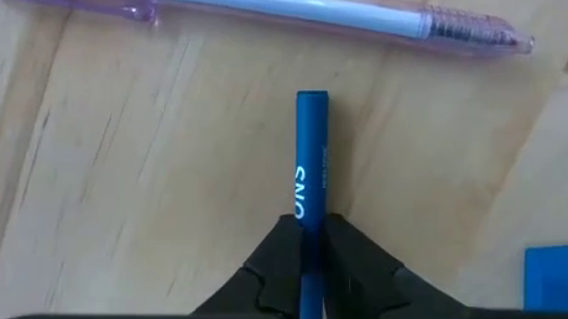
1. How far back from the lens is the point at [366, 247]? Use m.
0.084
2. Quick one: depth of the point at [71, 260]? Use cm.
9.6
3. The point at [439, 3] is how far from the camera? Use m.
0.081
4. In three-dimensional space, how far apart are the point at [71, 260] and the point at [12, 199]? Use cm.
2.0
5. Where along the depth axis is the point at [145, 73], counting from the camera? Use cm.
8.6
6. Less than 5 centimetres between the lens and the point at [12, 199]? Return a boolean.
false
